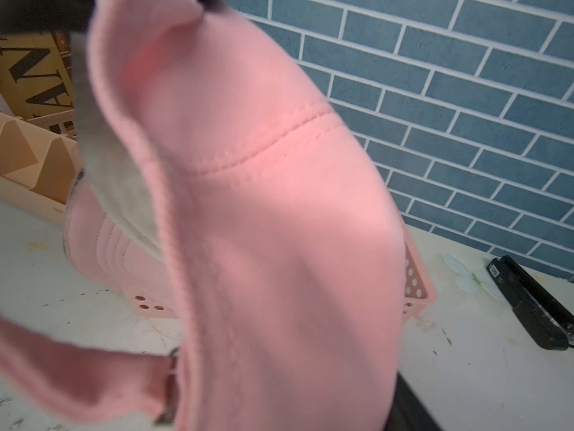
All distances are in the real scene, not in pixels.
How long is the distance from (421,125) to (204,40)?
450mm

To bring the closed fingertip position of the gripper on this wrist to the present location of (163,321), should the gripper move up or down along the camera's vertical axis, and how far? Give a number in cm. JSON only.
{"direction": "down", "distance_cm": 5.9}

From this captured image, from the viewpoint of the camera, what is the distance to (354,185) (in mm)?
70

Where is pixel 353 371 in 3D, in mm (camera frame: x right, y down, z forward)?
(18, 39, 62)

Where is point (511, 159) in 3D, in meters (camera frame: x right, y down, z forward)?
(0.384, -0.090, 0.381)

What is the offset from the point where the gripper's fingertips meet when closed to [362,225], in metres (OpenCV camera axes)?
(0.012, -0.051, -0.025)

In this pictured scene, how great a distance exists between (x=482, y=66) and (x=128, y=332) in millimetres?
572

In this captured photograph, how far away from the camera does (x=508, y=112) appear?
355mm

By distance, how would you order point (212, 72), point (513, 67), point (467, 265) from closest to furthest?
point (212, 72)
point (513, 67)
point (467, 265)

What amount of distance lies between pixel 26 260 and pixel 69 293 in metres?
0.076

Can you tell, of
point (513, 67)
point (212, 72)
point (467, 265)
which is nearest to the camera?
point (212, 72)

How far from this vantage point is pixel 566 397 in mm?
264

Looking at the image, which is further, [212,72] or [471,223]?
[471,223]

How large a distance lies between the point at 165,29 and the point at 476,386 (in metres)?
0.401

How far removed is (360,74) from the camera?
1.376 ft

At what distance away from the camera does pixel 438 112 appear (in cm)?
39.6

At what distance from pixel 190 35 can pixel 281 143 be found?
0.110 feet

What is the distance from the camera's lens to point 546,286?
1.345 ft

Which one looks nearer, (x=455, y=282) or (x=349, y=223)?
(x=349, y=223)

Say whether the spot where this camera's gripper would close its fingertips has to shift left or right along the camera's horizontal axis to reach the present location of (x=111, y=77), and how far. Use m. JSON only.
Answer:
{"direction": "left", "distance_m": 0.047}

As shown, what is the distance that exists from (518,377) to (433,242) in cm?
23.2

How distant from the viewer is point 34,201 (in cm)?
36.8

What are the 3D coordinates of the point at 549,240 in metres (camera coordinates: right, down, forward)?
(0.492, 0.043, 0.405)

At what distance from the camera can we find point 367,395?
6.0 cm

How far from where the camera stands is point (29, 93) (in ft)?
1.330

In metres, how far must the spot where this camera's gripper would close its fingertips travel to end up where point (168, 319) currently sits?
0.250

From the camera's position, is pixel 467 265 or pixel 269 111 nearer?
pixel 269 111
